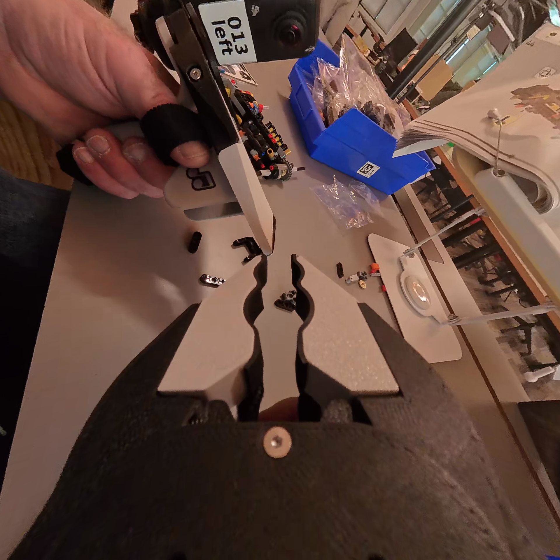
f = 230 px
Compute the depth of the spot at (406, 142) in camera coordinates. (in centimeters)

Roughly 36.1 centimeters

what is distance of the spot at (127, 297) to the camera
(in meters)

Roughly 0.169 meters

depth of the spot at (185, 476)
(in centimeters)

Roughly 4.4 centimeters

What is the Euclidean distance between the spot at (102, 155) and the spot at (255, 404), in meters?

Roughly 0.206 meters

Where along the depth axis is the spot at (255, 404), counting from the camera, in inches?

Roughly 7.2 inches

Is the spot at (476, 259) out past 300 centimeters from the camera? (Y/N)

N

